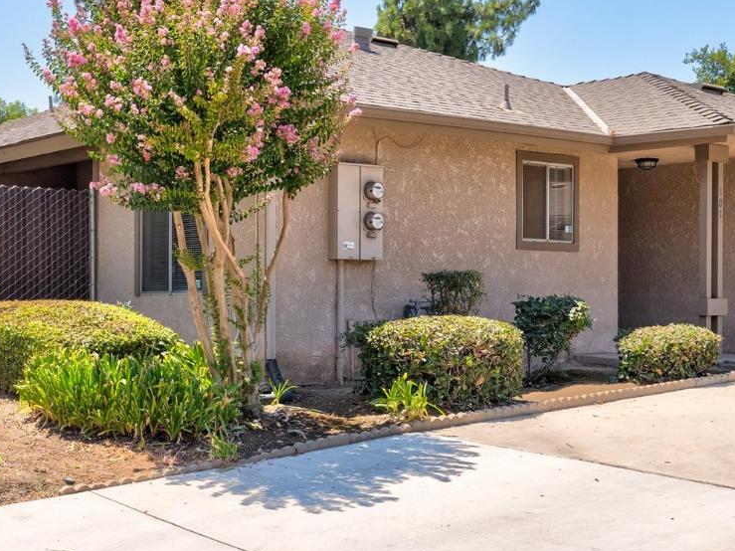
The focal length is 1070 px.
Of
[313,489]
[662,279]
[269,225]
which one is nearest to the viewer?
[313,489]

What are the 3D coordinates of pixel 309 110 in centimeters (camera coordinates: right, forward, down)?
(-48, 886, -137)

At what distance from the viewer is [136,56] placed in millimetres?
8337

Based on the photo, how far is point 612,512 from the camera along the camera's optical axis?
682 cm

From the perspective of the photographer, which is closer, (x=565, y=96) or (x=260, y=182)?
(x=260, y=182)

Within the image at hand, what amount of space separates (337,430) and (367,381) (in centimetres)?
132

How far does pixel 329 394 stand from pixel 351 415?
1.20m

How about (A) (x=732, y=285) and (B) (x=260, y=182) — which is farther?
(A) (x=732, y=285)

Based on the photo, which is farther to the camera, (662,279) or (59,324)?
(662,279)

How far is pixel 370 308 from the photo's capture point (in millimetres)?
11954

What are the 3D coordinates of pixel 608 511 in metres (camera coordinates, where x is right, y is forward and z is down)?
(1.50, 6.84, 1.47)

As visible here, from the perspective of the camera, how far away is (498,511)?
6.86 metres

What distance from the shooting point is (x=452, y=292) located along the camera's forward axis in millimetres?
12111

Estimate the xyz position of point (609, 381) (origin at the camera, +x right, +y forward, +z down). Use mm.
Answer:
(2646, 11911, 1151)

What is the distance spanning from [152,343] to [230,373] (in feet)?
2.65

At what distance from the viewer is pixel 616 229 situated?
575 inches

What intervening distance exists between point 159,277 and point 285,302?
87.5 inches

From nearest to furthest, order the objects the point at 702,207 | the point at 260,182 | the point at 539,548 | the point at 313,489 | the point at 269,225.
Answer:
the point at 539,548 < the point at 313,489 < the point at 260,182 < the point at 269,225 < the point at 702,207

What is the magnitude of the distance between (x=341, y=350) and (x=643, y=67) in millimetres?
21219

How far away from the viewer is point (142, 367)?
28.7ft

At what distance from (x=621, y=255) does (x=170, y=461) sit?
10.2 m

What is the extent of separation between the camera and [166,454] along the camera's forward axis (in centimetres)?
826

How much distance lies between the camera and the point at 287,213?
10.4 meters
